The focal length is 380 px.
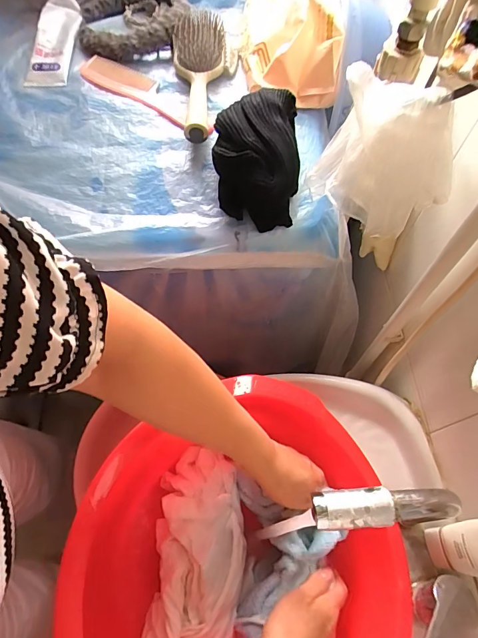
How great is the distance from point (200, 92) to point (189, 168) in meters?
0.110

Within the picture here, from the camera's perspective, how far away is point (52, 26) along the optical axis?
21.45 inches

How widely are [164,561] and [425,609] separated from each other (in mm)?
271

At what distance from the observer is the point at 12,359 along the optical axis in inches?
7.80

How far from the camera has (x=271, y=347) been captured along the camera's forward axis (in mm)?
674

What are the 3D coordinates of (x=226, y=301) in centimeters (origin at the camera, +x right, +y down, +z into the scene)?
(-1.9, -2.6, 55.9)

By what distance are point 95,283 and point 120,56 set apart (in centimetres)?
47.3

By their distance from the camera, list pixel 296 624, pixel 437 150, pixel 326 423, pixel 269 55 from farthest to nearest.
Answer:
1. pixel 269 55
2. pixel 326 423
3. pixel 296 624
4. pixel 437 150

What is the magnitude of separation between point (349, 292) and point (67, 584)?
1.529 ft

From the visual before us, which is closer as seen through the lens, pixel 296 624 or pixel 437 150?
pixel 437 150

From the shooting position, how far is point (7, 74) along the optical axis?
53.1 cm

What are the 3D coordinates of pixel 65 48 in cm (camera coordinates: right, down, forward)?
(-24.2, -37.8, 53.4)

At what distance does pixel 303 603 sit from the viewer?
1.218ft

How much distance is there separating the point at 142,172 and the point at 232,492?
1.345 feet

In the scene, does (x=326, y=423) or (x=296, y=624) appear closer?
(x=296, y=624)

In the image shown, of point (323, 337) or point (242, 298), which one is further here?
point (323, 337)

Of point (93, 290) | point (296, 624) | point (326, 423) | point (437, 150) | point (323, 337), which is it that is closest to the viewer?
point (93, 290)

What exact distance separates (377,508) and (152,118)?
1.669 ft

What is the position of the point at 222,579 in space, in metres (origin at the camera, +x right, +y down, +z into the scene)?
(-0.018, 0.283, 0.415)

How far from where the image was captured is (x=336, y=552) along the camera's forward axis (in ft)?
1.530

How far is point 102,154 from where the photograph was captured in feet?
1.595

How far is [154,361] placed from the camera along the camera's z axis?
0.889 feet

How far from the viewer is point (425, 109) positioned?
0.308m
